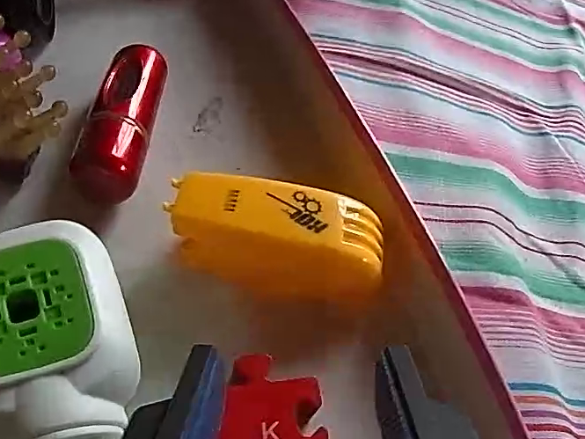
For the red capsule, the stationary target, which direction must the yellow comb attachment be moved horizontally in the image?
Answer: left
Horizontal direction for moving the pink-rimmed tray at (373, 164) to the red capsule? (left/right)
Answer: left
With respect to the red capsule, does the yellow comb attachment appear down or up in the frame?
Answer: down
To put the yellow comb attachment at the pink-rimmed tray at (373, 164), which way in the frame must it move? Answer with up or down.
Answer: up
